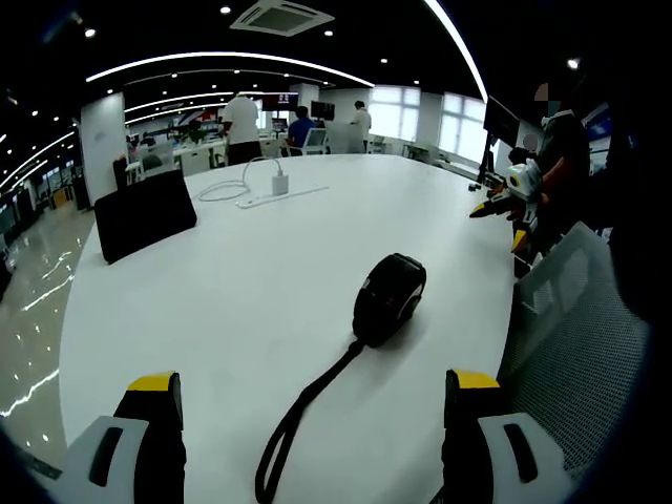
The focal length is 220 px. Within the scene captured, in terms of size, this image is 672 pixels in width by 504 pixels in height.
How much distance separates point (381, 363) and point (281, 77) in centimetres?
702.7

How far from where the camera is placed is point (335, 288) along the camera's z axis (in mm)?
297

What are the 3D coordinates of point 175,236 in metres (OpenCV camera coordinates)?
(-0.303, -0.060, 0.384)

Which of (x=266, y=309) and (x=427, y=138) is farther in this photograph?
(x=427, y=138)

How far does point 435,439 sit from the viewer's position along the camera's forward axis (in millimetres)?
136

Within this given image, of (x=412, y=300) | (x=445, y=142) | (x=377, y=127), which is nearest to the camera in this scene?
(x=412, y=300)

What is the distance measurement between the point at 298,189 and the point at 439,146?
5.27 meters

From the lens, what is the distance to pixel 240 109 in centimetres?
237.1

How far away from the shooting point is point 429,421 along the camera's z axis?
15.2cm

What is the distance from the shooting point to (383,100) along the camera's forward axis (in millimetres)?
4696

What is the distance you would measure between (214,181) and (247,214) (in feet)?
1.33

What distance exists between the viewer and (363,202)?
23.16 inches

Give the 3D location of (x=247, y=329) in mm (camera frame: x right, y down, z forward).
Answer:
(-85, 70, 231)

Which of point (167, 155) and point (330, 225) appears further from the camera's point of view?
point (167, 155)

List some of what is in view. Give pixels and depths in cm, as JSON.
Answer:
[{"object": "tape measure", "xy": [389, 295], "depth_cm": 18.8}]

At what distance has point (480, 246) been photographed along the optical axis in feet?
1.46

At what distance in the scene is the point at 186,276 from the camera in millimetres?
291

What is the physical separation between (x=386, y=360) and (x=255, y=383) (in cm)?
13.2
